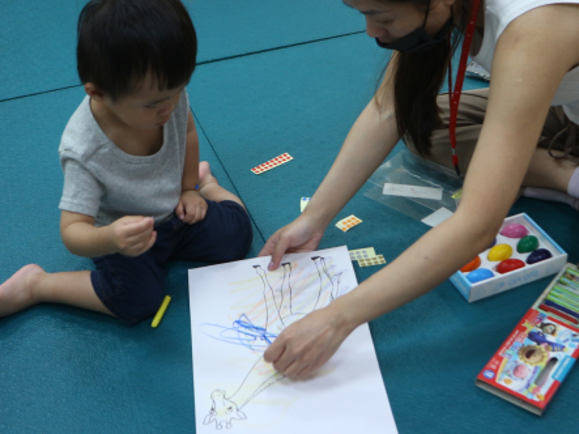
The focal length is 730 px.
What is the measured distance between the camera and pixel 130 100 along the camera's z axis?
114 centimetres

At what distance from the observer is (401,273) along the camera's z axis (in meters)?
1.09

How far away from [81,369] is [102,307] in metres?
0.12

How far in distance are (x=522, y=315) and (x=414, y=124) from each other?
0.40m

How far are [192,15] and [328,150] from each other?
2.93 ft

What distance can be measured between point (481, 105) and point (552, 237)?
345mm

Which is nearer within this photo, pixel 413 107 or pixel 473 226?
pixel 473 226

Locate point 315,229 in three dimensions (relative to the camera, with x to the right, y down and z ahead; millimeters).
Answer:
(51, 23, 1398)

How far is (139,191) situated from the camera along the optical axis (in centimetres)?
133

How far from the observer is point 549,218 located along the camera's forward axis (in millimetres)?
1528

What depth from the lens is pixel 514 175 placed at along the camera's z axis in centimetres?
107

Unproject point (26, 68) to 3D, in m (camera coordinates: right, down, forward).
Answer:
(-0.77, -0.44, 2.15)

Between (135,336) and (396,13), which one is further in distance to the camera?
(135,336)

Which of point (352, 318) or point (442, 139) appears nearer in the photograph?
point (352, 318)

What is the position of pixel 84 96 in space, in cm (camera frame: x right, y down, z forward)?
(-56, -33, 200)

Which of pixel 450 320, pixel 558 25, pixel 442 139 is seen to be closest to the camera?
pixel 558 25

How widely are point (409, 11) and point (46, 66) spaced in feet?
4.65

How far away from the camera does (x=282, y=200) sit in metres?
1.61

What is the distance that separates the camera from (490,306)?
53.0 inches

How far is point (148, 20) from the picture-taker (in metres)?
1.08

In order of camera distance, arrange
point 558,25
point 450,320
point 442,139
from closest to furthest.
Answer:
point 558,25
point 450,320
point 442,139

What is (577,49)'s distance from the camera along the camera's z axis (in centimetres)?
109

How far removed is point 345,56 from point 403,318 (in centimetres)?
100
